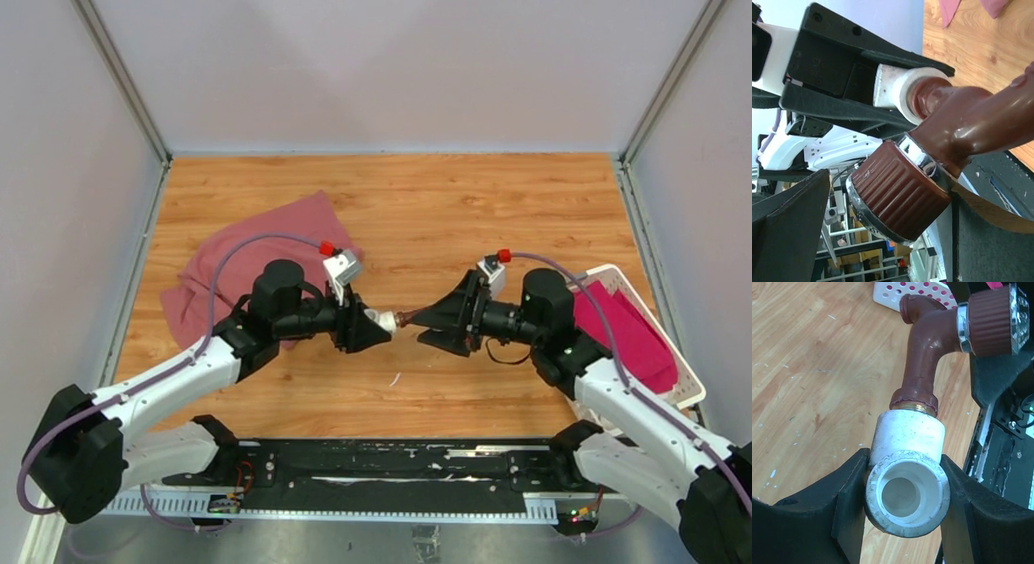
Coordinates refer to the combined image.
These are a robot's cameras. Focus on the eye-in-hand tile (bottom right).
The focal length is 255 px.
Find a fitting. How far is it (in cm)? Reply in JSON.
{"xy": [908, 485], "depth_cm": 10.6}
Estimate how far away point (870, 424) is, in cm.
32.6
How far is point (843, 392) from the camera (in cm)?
32.5
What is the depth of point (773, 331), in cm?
31.1
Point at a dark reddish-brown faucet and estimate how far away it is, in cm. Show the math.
Pixel: (926, 352)
Edges: (907, 350), (1017, 350)
Apparent span = 1017 - 907 = 110 px
Physical span: about 5.8 cm
Depth = focal length * physical span / apparent span = 255 * 5.8 / 110 = 13.4 cm
